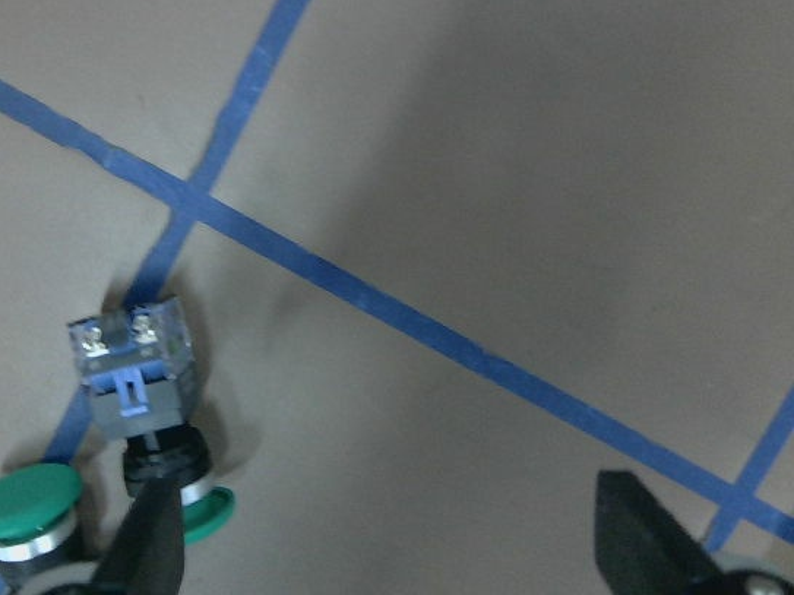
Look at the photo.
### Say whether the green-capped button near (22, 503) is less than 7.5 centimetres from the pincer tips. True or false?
false

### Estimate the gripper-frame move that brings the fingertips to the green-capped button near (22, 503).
left: 11.7 centimetres, then down: 3.7 centimetres, then forward: 6.4 centimetres

